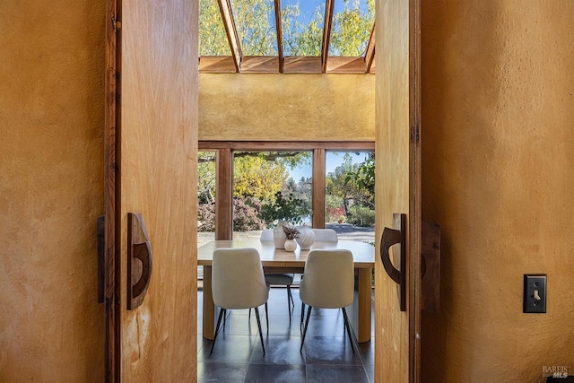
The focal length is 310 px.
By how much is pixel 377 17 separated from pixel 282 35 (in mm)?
3143

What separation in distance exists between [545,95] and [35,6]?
5.13ft

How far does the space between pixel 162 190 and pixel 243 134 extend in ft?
12.1

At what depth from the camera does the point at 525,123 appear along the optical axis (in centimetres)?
95

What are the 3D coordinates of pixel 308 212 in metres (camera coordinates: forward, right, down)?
(4.68, 0.31, 0.31)

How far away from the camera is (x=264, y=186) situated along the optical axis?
4.73 m

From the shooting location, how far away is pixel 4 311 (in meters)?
0.94

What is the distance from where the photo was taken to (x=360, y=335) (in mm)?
2877

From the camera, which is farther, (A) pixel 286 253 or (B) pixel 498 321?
(A) pixel 286 253

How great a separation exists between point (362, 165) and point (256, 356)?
3.04 meters

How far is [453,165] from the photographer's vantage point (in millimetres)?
978

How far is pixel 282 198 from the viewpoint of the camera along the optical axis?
15.5 feet

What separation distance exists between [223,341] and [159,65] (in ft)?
8.42

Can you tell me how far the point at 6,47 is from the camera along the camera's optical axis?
0.94 m

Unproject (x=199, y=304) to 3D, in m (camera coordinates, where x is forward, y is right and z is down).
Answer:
(3.79, -1.05, 1.36)

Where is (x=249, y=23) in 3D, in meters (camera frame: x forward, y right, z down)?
(4.09, -0.48, -2.18)

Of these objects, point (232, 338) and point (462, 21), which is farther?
point (232, 338)

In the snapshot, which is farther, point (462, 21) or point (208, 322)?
point (208, 322)

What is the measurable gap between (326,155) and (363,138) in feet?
1.94

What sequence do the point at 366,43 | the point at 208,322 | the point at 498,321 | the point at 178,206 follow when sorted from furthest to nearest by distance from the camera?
1. the point at 366,43
2. the point at 208,322
3. the point at 178,206
4. the point at 498,321

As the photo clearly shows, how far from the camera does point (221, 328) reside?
312 cm

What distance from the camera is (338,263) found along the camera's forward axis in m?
2.55

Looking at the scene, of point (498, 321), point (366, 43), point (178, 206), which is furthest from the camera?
point (366, 43)
